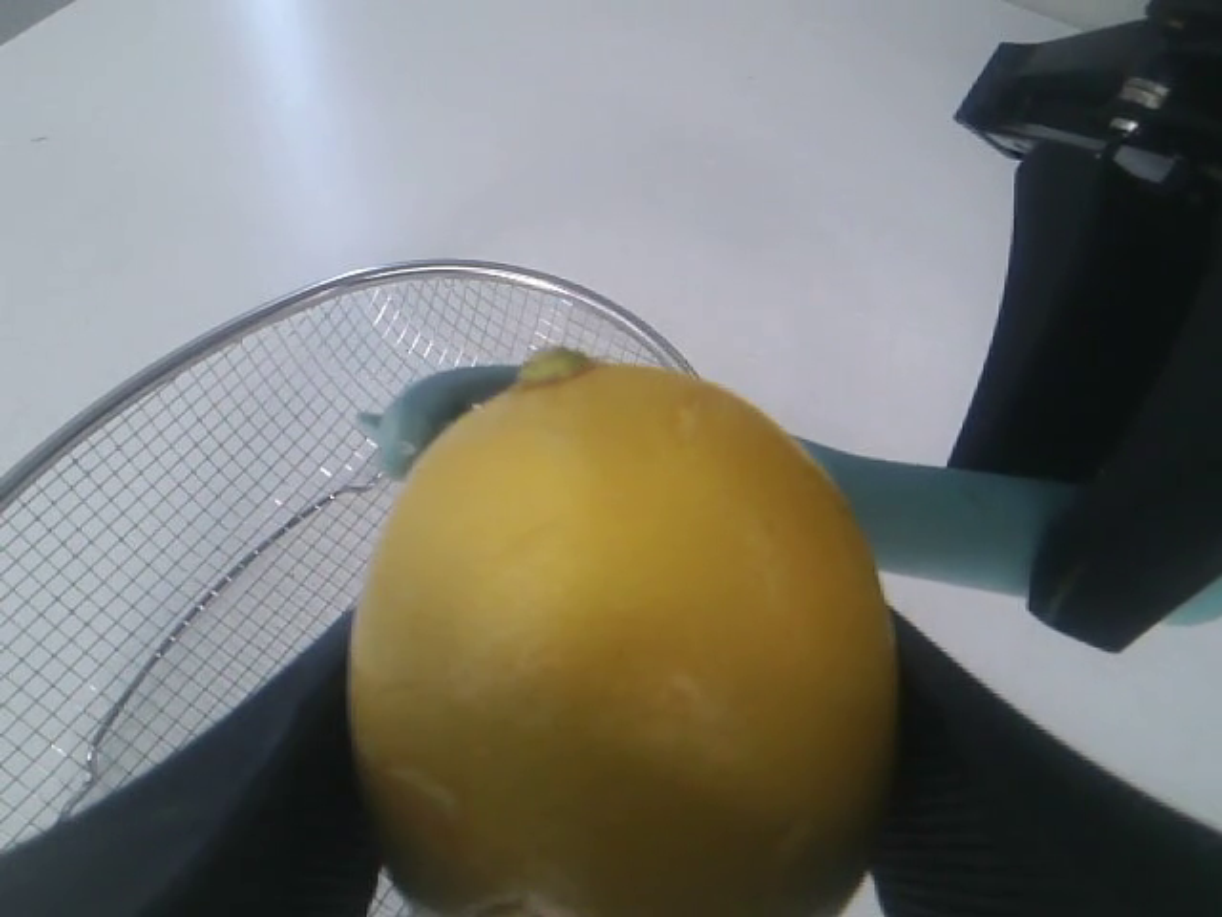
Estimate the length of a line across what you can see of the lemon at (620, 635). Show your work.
Actual size ≈ 5.1 cm
Endpoints: (354, 635), (892, 635)
Apparent size = 892 - 354 = 538 px
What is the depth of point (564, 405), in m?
0.088
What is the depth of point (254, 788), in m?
0.075
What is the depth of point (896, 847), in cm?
9.6
